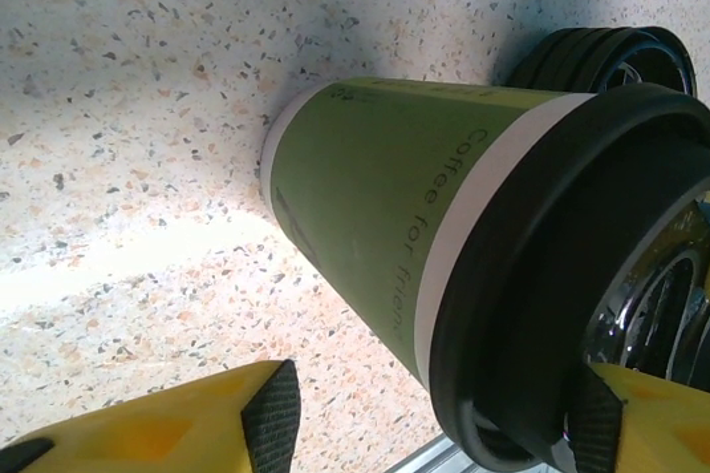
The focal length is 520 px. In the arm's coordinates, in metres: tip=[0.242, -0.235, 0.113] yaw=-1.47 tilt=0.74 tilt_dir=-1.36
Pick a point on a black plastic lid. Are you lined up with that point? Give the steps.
Black plastic lid: pixel (571, 278)
Spot straight below the gripper: (431, 387)
Error right in the image: about 0.016 m
Error up in the image: about 0.022 m
Image right, in the arm's axes = (cos(yaw), sin(yaw)) = (cos(-1.47), sin(-1.47)) = (0.101, -0.995)
Image up, in the arm's axes = (-sin(yaw), cos(yaw)) = (0.995, 0.101)
Move = error right * image right + error up * image up = 0.016 * (0.101, -0.995) + 0.022 * (0.995, 0.101) = (0.024, -0.014) m
Target = tip + move = (0.242, -0.235) + (0.024, -0.014) = (0.266, -0.249) m
Distance to move = sqrt(0.024^2 + (-0.014)^2) = 0.028 m
Lined up (within 0.02 m)? 0.028 >= 0.02, so no
